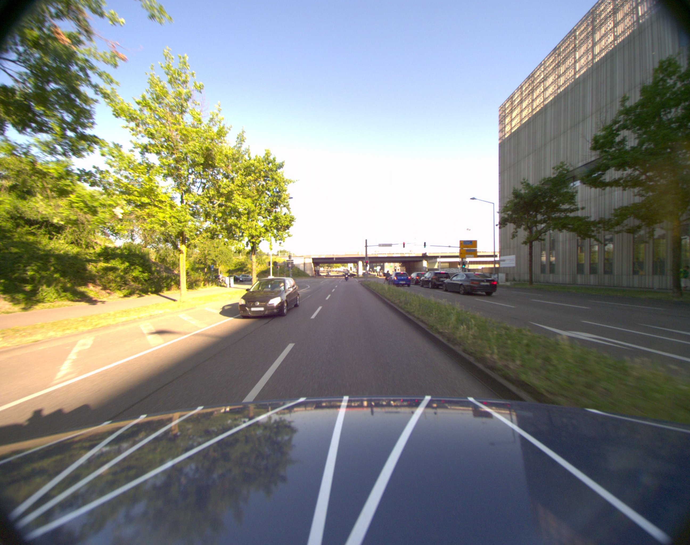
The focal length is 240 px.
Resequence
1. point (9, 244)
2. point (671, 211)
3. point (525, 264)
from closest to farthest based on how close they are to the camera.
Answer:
point (671, 211) < point (9, 244) < point (525, 264)

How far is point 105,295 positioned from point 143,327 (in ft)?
32.7

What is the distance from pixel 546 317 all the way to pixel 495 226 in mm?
23572

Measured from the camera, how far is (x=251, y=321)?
28.9 feet

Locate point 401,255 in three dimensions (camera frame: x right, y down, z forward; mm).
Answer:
(16906, -6135, 74670)

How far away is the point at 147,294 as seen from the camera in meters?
17.2

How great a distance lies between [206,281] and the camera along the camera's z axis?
26.1m

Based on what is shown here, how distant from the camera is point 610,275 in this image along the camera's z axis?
22.1 metres

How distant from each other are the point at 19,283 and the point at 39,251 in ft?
6.05

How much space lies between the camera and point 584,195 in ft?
80.1

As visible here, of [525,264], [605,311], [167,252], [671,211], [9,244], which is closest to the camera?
[605,311]

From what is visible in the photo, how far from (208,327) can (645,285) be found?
30.9 meters

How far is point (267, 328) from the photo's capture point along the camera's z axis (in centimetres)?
762

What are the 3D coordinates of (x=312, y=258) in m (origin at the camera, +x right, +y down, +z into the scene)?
(-10.94, -5.40, 78.57)

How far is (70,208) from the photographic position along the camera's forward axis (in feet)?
21.7

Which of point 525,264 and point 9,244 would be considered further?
point 525,264

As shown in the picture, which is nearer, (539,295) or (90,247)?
(539,295)

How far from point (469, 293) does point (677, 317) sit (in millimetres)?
7764

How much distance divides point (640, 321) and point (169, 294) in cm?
2495

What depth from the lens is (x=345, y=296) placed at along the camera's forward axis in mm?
16201

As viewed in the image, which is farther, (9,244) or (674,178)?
(9,244)

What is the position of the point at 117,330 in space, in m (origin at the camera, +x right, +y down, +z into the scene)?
(-7.25, 1.75, 7.68)

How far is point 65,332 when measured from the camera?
733 cm
